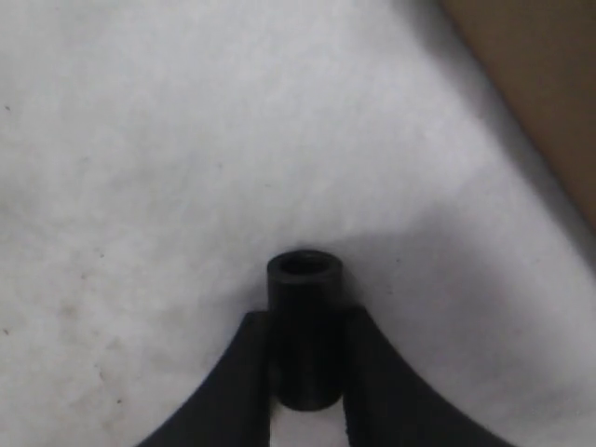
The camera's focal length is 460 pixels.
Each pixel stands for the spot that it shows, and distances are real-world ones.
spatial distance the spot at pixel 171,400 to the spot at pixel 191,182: 5.7 cm.
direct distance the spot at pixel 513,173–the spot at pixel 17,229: 10.9 cm.
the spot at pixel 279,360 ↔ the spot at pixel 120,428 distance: 5.0 cm.
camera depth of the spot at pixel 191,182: 9.9 cm.
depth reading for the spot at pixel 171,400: 11.5 cm.
